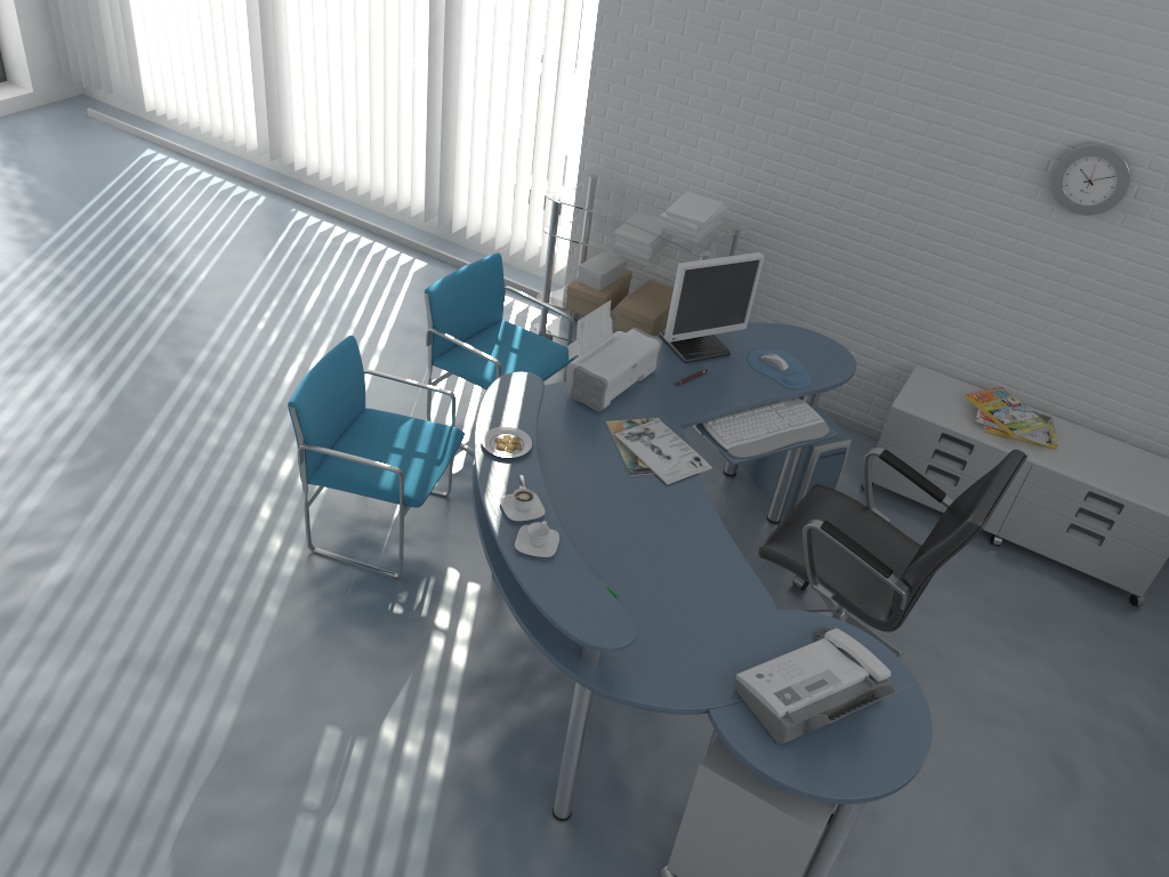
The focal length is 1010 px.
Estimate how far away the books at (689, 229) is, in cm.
470.6
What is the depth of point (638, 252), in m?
4.91
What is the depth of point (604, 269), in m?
5.04
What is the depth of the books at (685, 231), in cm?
471.5
